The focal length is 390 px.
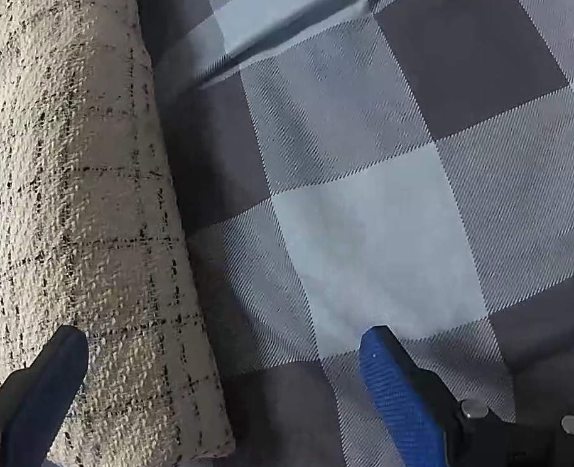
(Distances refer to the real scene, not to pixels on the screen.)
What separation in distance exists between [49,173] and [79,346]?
64mm

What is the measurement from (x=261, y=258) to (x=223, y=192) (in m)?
0.03

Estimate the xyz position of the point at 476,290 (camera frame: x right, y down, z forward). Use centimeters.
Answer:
(5.6, 1.6, 10.3)

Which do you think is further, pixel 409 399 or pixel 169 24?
pixel 169 24

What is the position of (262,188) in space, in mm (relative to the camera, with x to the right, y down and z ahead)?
(-8, -16, 135)

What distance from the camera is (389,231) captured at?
11.6 cm

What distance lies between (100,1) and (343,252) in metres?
0.15

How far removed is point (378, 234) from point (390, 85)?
49 millimetres

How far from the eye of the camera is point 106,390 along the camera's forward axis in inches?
4.01

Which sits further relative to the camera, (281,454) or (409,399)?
(281,454)

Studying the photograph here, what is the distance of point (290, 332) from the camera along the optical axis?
126mm

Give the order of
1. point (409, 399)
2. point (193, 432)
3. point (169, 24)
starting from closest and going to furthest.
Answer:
1. point (409, 399)
2. point (193, 432)
3. point (169, 24)

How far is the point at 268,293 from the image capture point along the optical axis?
131 millimetres

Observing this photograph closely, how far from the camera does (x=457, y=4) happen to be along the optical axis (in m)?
0.11

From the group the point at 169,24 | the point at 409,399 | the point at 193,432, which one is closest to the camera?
the point at 409,399

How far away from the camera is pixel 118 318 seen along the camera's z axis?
10.9cm

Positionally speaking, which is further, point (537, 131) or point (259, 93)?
point (259, 93)

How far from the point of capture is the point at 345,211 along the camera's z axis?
0.12 m

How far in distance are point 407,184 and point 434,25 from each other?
0.188ft

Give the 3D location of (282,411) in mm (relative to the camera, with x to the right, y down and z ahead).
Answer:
(0, 61, 124)

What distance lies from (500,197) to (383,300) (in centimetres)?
4.7

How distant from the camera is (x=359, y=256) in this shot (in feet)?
0.39

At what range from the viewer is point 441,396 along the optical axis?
0.275 ft
